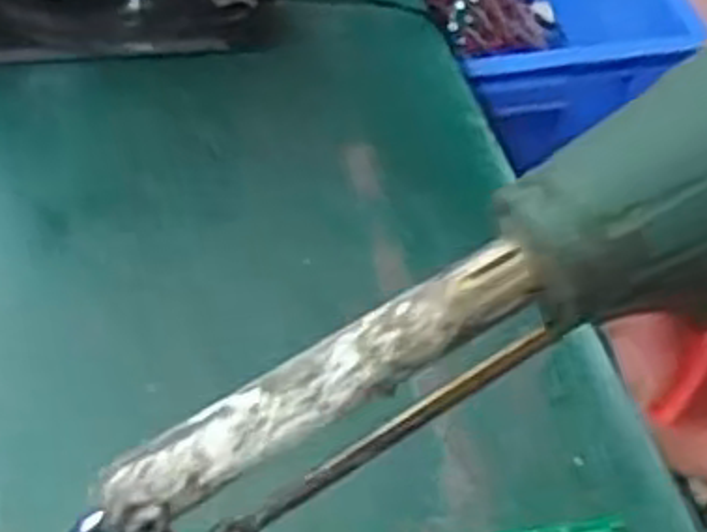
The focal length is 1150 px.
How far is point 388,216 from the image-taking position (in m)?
0.36

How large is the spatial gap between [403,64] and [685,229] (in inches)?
8.86

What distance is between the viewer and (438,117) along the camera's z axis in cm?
38.6

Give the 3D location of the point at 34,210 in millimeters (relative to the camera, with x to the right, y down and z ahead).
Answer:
(-99, -17, 354)

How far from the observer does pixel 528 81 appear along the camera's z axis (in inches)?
36.99

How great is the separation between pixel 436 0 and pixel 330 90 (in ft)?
1.97

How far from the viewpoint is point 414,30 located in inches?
16.36

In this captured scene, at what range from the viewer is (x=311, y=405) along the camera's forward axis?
7.52 inches

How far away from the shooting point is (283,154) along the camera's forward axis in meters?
0.37

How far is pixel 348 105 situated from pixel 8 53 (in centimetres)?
12.3

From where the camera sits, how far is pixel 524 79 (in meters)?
0.94

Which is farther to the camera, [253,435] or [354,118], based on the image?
[354,118]

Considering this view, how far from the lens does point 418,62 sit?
40.6 centimetres

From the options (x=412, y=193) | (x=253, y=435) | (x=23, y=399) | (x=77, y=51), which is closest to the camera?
(x=253, y=435)

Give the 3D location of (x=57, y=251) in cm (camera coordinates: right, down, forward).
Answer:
(-9.0, -0.4, 34.6)

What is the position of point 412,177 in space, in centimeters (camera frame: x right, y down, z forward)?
(1.9, -2.9, 36.9)

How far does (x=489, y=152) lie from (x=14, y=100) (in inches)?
6.46

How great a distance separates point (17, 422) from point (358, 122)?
0.490ft

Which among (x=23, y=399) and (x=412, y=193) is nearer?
(x=23, y=399)

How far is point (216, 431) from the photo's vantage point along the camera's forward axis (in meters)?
0.19

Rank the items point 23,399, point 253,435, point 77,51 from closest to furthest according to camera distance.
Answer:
point 253,435 < point 23,399 < point 77,51

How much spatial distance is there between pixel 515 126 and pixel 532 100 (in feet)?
0.08
